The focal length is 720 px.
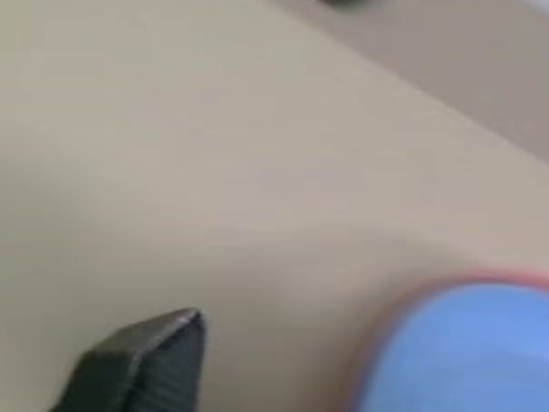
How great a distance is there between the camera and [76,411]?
0.068 meters

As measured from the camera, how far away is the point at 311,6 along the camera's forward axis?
39.8 cm

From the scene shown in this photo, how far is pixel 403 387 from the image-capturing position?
0.639 ft

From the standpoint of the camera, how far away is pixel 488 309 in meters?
0.237

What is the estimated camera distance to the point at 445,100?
38.4cm

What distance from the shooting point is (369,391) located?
18.2 centimetres

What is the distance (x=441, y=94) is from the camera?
387 millimetres

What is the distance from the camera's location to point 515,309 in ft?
0.803

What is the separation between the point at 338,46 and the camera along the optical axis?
37.9 centimetres
